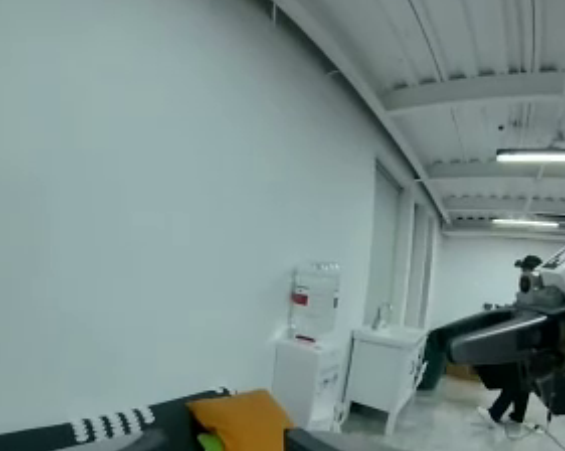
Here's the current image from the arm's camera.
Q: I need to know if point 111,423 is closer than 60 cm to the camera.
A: no
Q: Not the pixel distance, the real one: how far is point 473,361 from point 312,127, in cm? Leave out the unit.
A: 207.5
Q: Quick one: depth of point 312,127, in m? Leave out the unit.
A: 2.152
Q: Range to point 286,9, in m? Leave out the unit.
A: 1.751
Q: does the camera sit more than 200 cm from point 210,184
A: no
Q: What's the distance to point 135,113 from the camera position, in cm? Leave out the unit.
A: 105.9
